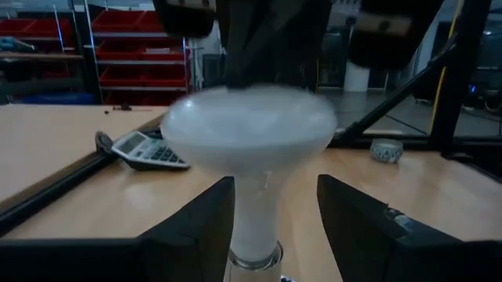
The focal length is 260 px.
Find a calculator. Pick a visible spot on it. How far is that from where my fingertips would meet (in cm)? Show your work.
Where the fingertips would meet: pixel (276, 187), depth ≈ 11.0 cm
Calculator: pixel (145, 152), depth ≈ 48.8 cm
Ahead = object depth − fingertip depth = 48.8 − 11.0 = 37.8 cm
Right of the fingertips ≈ -21.7 cm
Down from the fingertips ≈ -0.2 cm
Distance = √(ahead² + right² + down²) = √(37.8² + (-21.7)² + (-0.2)²) = 43.6 cm
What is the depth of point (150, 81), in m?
3.165
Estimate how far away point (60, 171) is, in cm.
45.7
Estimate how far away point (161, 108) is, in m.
1.023
